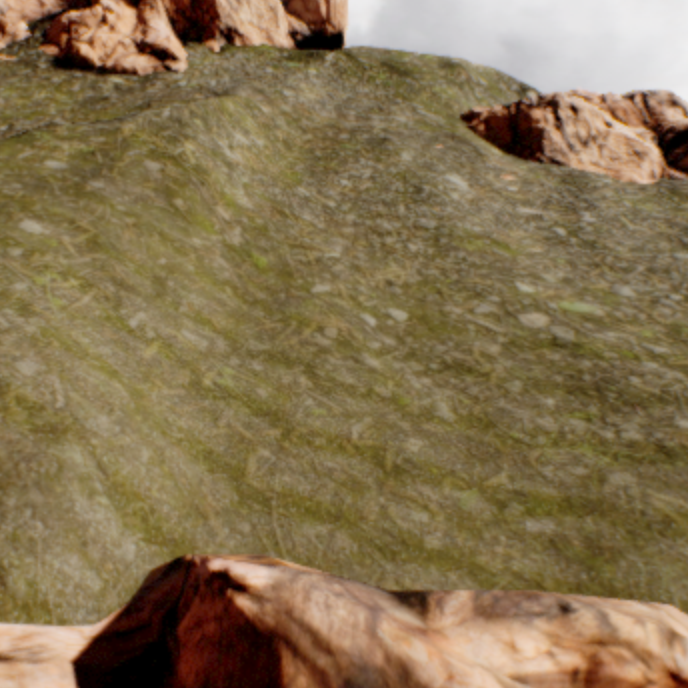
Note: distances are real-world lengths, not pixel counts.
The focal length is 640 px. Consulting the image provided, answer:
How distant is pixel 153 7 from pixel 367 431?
203 feet

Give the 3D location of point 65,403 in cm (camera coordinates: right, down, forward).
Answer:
(-663, 139, 1453)

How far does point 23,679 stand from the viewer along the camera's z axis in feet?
28.6

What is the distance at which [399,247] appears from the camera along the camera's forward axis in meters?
33.2

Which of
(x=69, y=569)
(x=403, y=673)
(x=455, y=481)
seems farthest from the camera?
(x=455, y=481)

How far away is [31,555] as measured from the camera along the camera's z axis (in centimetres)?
1134

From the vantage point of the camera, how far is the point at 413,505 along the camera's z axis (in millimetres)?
16589

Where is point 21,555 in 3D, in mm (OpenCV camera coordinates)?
(-5979, 3889, 11245)

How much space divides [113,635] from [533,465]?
41.6 feet

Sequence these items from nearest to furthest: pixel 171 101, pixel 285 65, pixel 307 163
pixel 307 163
pixel 171 101
pixel 285 65

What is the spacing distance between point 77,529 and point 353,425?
9286mm

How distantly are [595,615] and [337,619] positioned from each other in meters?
4.42

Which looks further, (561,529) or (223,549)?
(561,529)

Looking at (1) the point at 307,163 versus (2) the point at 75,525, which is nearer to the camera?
(2) the point at 75,525

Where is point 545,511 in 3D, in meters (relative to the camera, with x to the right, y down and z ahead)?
(5.09, 4.31, 17.09)

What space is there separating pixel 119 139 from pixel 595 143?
39099 millimetres

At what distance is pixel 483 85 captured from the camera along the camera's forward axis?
241ft

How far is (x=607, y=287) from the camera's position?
3146cm

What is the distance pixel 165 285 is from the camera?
2296 centimetres

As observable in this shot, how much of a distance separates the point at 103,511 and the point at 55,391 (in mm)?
3575

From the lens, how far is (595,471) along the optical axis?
18.8 metres

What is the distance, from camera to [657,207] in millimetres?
43194

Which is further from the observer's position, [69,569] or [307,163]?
[307,163]
